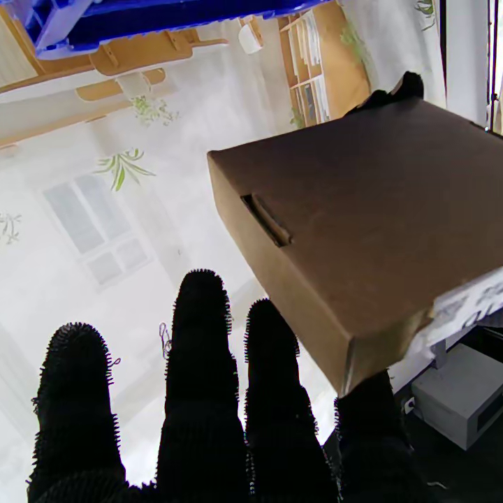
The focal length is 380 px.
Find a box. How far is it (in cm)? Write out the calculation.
Pixel: (462, 390)
Endpoints: (430, 425), (493, 359)
Size in pixels = √((493 − 430)² + (425 − 359)²) = 91 px
Real size ≈ 55.2 cm
Distance from the camera = focal length × real size ÷ size in pixels = 380 × 55.2 ÷ 91 = 230.5 cm
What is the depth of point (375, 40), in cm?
102.8
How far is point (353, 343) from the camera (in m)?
0.100
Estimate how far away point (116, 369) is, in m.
0.548
